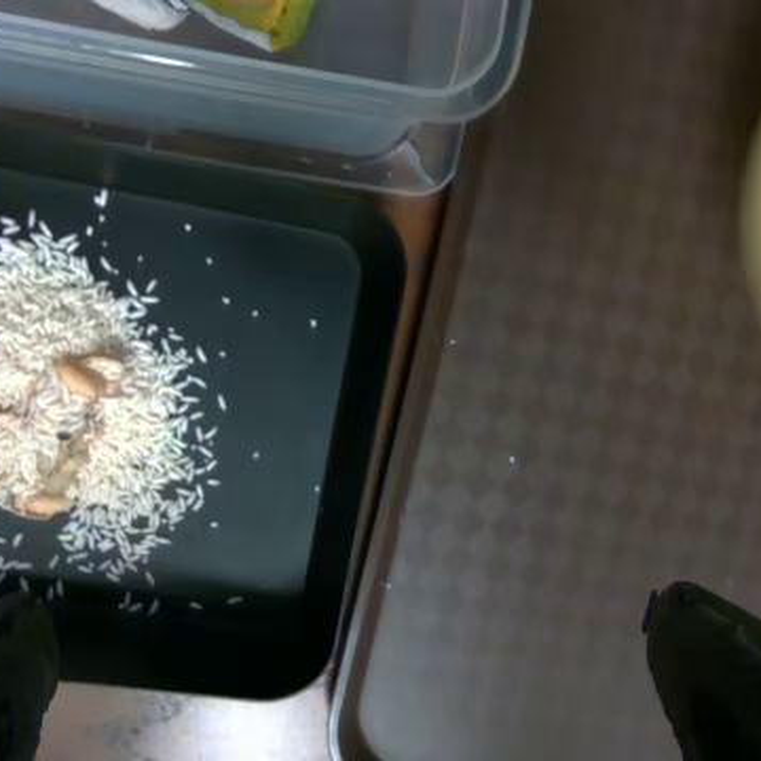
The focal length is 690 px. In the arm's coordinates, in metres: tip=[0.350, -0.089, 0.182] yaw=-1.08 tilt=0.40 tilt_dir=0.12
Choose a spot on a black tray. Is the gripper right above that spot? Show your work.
Black tray: pixel (301, 244)
Where the gripper would land: (272, 426)
Offset right in the image: about 0.011 m
Offset up in the image: about 0.074 m
Image right, in the arm's axes = (cos(yaw), sin(yaw)) = (cos(-1.08), sin(-1.08)) = (0.471, -0.882)
Image up, in the arm's axes = (-sin(yaw), cos(yaw)) = (0.882, 0.471)
Move = offset right * image right + offset up * image up = 0.011 * (0.471, -0.882) + 0.074 * (0.882, 0.471) = (0.070, 0.025) m
Target = tip + move = (0.350, -0.089) + (0.070, 0.025) = (0.420, -0.064) m
Length of the move = sqrt(0.070^2 + 0.025^2) = 0.074 m
Lined up (within 0.02 m)? 0.074 >= 0.02, so no
